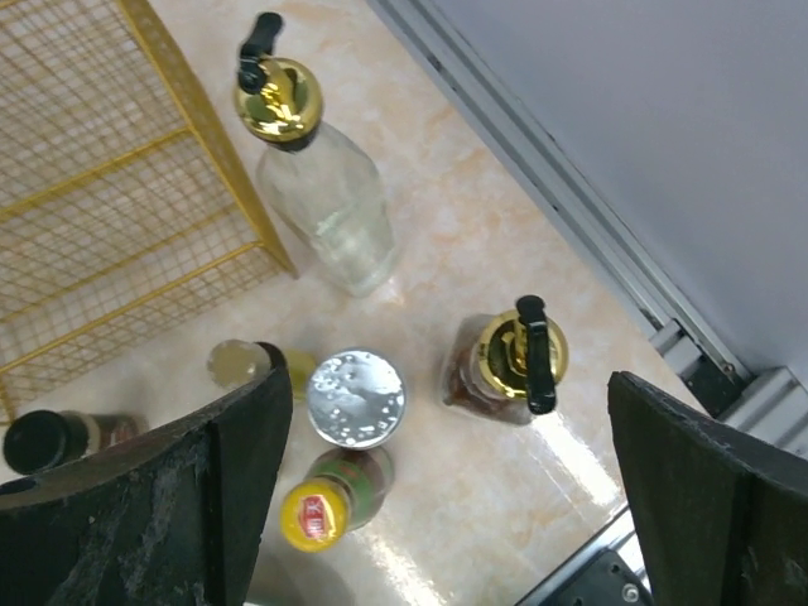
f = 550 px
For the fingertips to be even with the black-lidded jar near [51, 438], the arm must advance 8 cm.
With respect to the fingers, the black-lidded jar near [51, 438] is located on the left.
